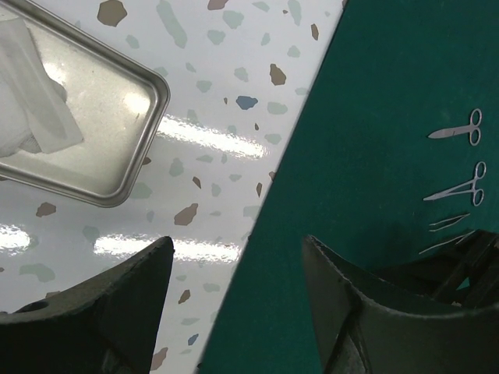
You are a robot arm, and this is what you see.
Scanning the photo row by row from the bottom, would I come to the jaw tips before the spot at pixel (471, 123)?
Yes.
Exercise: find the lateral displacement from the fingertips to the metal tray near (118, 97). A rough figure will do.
8 cm left.
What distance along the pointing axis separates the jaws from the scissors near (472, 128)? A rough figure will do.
27 cm.
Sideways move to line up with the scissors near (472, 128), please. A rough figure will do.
32 cm right.
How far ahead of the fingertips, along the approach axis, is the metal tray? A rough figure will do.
10 cm.
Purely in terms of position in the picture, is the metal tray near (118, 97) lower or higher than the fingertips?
Higher.
